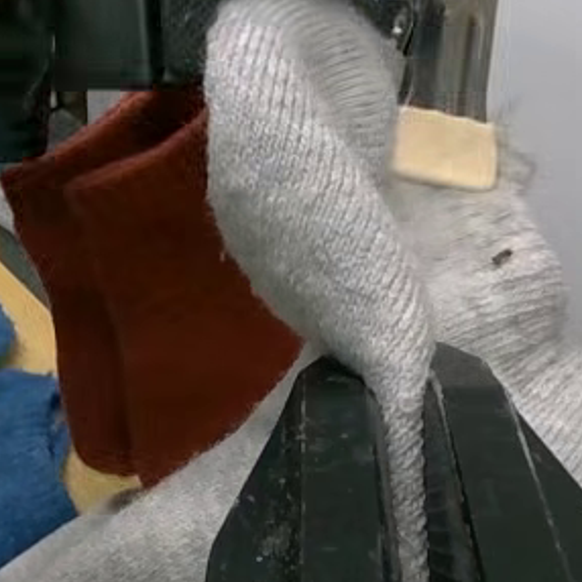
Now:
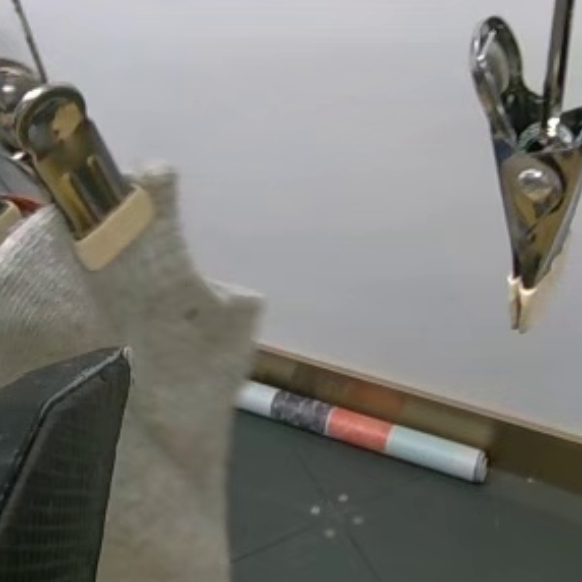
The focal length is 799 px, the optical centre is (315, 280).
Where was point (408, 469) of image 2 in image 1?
hidden
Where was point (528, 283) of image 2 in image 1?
moved
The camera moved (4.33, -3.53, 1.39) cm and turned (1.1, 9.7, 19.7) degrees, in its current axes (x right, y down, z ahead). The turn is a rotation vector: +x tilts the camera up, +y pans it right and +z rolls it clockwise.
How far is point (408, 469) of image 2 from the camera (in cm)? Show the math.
Same point in image 1: hidden, so can't triangulate
Depth ≈ 118.0 cm
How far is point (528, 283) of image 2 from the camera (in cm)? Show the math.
Same point in image 1: it moved, so can't triangulate
Depth ≈ 20.1 cm
